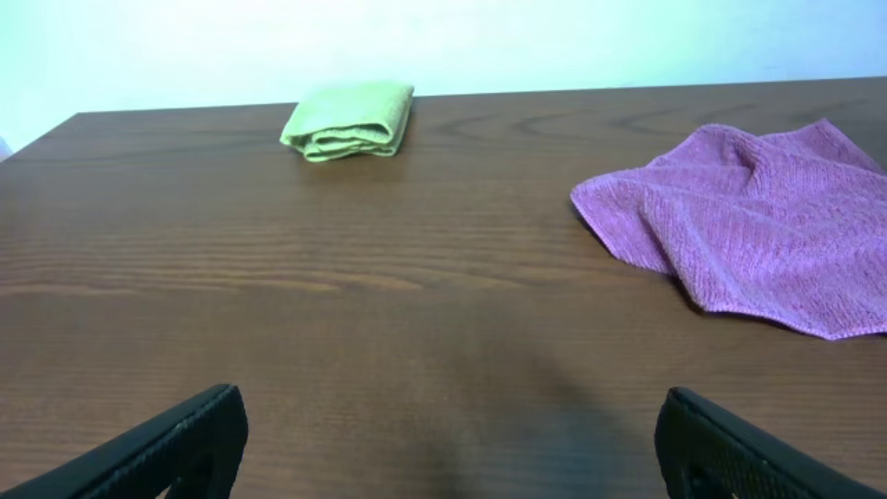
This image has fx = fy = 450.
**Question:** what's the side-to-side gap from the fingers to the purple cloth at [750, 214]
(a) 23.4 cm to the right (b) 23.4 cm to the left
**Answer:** (a)

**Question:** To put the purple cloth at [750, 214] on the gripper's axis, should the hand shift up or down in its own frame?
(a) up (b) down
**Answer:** (b)

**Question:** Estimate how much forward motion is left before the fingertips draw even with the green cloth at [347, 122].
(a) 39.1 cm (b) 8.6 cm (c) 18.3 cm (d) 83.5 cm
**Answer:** (a)

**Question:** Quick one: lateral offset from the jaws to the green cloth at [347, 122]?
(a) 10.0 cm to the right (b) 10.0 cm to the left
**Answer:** (b)

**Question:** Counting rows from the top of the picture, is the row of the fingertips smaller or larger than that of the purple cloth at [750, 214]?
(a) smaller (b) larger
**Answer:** (b)

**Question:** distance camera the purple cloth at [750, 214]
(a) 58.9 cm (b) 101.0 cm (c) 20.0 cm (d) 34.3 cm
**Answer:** (d)

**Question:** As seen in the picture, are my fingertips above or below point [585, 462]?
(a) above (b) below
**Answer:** (a)

